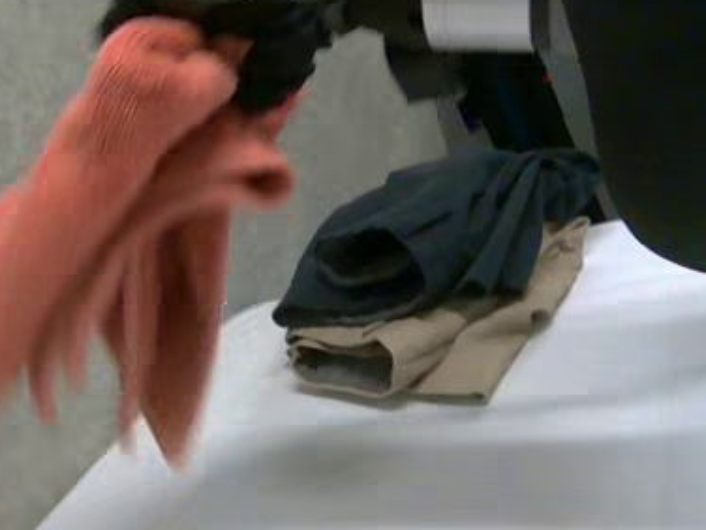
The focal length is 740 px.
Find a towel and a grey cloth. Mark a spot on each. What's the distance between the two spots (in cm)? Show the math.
Towel: pixel (455, 350), depth ≈ 56.2 cm
Grey cloth: pixel (447, 230), depth ≈ 57.4 cm
Offset across the image ≈ 9.1 cm
Depth offset = 57.4 − 56.2 = 1.2 cm
Straight-line distance = √(offset across the image² + depth offset²) = √(9.1² + 1.2²) = 9.2 cm
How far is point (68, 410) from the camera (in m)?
0.75
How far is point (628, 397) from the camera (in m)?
0.46
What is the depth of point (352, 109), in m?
1.40
